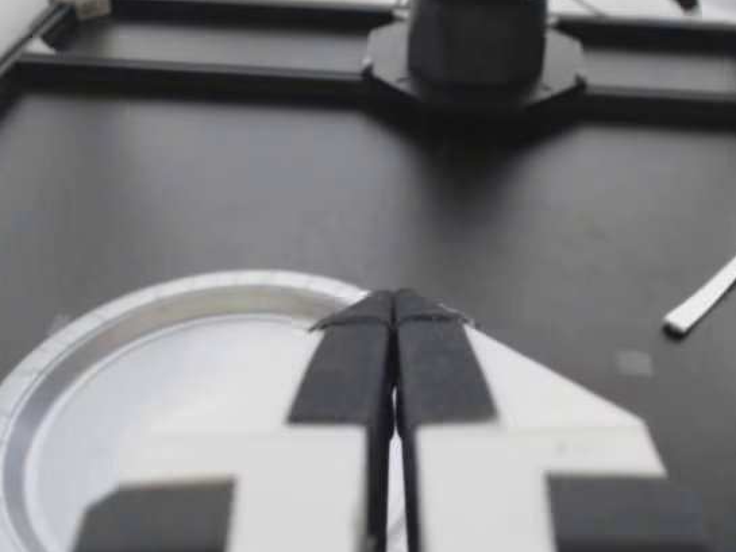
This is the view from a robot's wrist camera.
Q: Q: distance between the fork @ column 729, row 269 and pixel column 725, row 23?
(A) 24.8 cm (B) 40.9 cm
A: (B)
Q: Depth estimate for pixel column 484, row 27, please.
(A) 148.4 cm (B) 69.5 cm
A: (B)
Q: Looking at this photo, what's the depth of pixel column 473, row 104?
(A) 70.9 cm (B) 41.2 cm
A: (A)
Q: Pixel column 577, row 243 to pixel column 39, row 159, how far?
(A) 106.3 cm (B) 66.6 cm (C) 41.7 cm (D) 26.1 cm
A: (C)
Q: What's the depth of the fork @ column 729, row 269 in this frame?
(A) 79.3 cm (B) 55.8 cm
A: (B)
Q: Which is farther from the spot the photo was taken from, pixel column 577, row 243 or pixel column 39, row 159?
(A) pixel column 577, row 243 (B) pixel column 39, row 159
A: (B)
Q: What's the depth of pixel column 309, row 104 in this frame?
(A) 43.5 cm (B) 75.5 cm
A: (B)
